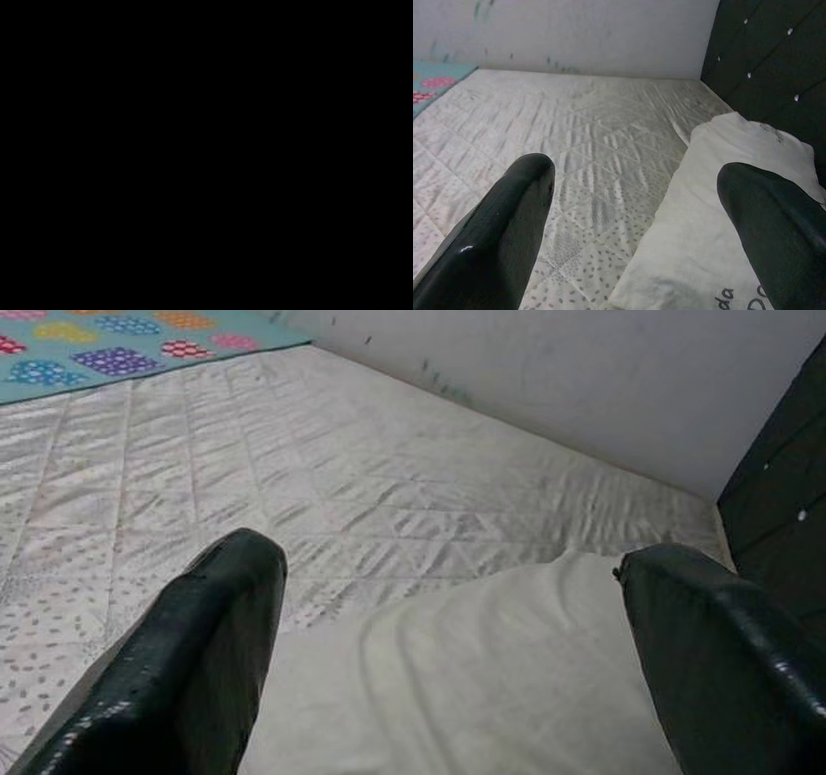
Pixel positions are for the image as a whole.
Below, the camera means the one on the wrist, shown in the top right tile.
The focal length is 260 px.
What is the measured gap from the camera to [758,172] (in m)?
0.087

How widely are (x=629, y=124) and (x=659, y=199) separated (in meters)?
0.375

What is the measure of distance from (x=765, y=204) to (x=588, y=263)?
0.451 metres

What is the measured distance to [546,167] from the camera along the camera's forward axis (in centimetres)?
9.3

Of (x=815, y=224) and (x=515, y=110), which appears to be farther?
(x=515, y=110)

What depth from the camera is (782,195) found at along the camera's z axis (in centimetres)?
7.2

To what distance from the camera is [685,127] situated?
0.962 metres

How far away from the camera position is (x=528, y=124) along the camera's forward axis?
87.1 cm

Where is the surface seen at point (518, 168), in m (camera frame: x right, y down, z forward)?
(-0.034, 0.004, 0.085)

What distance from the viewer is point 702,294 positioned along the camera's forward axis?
0.367 m

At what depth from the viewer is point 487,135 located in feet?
2.603

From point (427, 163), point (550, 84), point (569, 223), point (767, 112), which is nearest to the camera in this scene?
point (569, 223)

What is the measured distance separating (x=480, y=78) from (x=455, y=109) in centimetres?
31.3

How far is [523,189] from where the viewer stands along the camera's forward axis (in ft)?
0.244

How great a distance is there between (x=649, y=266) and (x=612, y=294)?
0.252ft

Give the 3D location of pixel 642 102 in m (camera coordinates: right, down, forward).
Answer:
(0.085, -0.216, 1.107)

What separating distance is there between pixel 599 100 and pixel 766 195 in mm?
1044

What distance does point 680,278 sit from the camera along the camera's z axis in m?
0.381

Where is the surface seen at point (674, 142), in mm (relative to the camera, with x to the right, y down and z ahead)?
(170, -40, 867)

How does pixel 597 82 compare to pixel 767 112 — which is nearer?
pixel 767 112

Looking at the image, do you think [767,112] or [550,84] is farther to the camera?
[550,84]

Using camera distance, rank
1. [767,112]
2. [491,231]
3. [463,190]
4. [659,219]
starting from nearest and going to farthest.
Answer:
[491,231] → [659,219] → [463,190] → [767,112]

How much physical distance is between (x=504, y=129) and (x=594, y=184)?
1.260ft
